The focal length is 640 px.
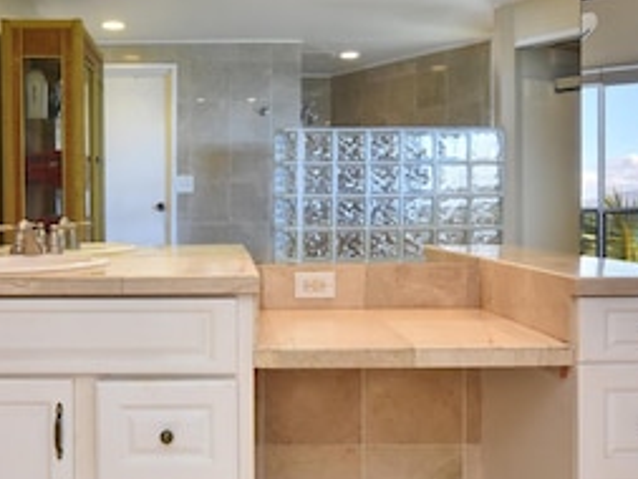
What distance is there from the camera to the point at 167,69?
190 cm

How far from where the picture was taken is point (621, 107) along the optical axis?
24.9ft

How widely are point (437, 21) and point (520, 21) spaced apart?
0.83 ft

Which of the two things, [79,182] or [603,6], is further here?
[603,6]

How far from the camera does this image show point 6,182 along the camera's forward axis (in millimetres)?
1841

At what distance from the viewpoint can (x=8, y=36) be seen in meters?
1.79

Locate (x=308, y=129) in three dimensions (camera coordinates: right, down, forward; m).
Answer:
(-0.05, -0.35, 2.03)

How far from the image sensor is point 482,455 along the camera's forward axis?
6.72ft

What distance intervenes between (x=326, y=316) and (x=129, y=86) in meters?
0.91

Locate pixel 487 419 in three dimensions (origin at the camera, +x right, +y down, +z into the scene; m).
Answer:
(0.45, 0.51, 2.01)

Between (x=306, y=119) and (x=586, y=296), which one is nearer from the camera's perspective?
(x=586, y=296)

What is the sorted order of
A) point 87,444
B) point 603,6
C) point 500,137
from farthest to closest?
point 603,6, point 500,137, point 87,444

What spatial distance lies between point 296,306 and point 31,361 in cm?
84

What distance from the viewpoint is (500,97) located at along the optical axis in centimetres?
214

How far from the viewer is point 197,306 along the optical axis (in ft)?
4.58

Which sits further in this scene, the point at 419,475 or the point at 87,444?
the point at 419,475

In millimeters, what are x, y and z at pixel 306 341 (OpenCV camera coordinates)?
(-46, 235, 1528)

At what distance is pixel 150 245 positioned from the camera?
195 centimetres

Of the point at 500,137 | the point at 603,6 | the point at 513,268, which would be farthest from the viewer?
the point at 603,6

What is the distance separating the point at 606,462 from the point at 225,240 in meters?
1.10

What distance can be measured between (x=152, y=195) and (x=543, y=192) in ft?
4.06

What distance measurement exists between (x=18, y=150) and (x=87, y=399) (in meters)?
0.90

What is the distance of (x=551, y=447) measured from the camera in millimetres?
1676
